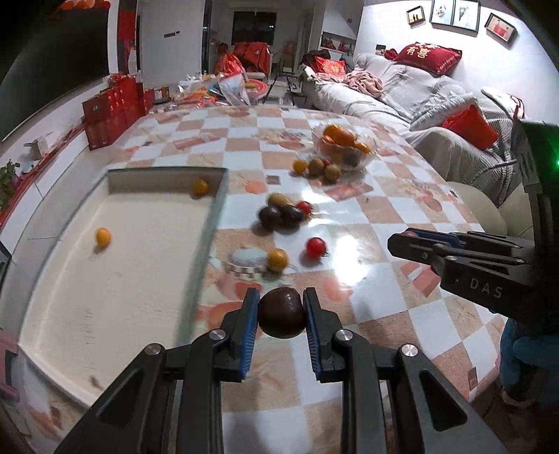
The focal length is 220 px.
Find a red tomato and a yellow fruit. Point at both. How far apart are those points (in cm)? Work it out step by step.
Red tomato: pixel (315, 246), depth ≈ 22.0 cm
Yellow fruit: pixel (277, 259), depth ≈ 20.5 cm
Gap in the image plane ≈ 4.0 cm
Depth gap = 22.0 - 20.5 = 1.5 cm
Total distance = sqrt(gap in the image plane^2 + depth gap^2) = sqrt(4.0^2 + 1.5^2) = 4.3 cm
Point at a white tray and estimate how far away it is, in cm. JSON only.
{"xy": [115, 265], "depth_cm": 18.3}
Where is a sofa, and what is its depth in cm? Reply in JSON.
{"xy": [436, 115], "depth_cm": 75.0}
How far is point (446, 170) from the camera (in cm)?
61.9
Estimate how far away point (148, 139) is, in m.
0.384
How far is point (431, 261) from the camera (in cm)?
12.2
